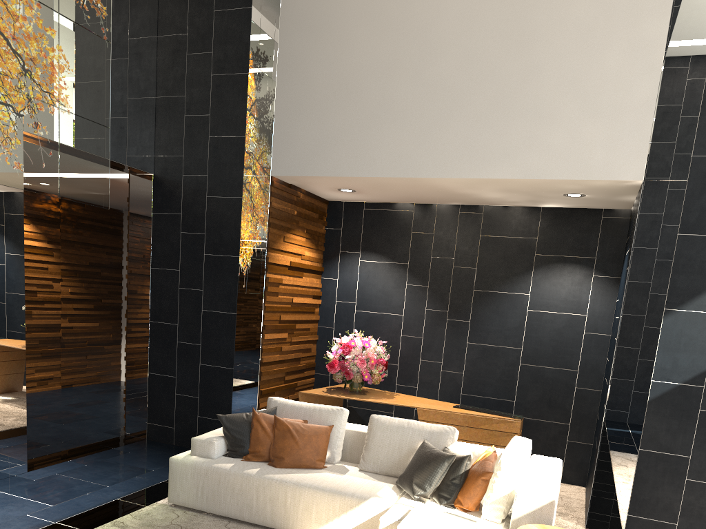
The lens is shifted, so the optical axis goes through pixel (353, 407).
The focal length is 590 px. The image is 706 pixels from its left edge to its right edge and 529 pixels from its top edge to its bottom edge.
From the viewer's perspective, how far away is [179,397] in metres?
6.35

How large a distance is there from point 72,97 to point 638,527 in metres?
5.28

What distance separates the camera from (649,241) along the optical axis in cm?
454

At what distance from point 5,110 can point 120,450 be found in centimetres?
338

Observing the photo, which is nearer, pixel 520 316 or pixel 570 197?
pixel 570 197

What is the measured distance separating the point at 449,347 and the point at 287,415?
2.42 meters

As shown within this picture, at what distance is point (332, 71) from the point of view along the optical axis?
5.26 metres

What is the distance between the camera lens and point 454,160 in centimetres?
499

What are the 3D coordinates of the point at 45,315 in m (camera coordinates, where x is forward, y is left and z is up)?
(8.56, 4.43, 1.32)

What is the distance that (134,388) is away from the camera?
6.56 meters

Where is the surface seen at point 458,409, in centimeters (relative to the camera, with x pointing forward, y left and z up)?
(587, -104, -2)

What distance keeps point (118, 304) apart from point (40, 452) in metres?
4.72

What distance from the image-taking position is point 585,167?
463 cm

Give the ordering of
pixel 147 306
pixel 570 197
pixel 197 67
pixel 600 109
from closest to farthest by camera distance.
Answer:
pixel 600 109 < pixel 570 197 < pixel 197 67 < pixel 147 306

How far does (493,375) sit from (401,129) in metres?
2.64

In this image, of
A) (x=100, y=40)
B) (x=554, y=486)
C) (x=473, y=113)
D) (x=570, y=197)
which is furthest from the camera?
(x=570, y=197)

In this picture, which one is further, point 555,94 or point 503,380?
point 503,380

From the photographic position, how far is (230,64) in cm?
561

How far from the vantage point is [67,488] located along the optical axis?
4.89 metres

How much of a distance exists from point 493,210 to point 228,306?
2.90 meters

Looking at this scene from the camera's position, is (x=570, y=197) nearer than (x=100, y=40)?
No

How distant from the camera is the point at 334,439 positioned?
471cm

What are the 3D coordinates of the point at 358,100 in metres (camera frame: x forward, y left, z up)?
(5.21, -0.05, 2.69)
